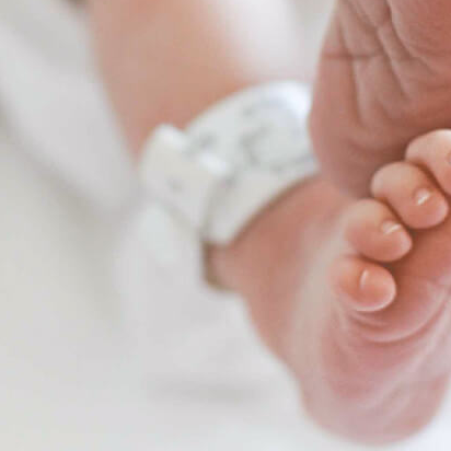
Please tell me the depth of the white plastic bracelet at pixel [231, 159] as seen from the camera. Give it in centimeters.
about 32.3 cm
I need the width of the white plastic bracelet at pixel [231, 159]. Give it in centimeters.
about 2.0 cm
